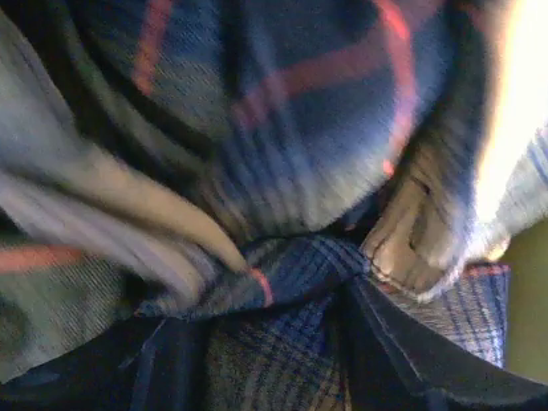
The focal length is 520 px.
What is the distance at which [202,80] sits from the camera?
99mm

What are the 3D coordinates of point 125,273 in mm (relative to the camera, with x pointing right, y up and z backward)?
(-30, -14, -105)

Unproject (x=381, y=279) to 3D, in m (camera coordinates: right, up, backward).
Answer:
(0.025, -0.017, -0.119)

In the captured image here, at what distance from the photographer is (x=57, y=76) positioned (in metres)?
0.10

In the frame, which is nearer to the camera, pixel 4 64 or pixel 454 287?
pixel 4 64

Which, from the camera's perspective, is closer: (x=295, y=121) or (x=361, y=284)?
(x=295, y=121)

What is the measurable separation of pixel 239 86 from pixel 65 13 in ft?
0.12

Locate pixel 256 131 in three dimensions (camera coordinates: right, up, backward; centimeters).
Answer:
(-0.3, 1.4, -9.7)

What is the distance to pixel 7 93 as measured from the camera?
90mm

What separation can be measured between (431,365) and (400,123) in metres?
0.04

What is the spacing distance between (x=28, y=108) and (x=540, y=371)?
125mm

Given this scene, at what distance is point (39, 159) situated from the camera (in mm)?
94

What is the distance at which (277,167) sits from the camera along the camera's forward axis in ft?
0.32

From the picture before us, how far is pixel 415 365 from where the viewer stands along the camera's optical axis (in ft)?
0.25

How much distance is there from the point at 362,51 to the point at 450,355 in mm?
54

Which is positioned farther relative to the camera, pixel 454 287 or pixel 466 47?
pixel 454 287

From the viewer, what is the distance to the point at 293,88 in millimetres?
94

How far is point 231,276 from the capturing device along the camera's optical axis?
10.5cm

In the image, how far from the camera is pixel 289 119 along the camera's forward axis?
0.314ft

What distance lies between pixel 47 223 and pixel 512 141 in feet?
0.29
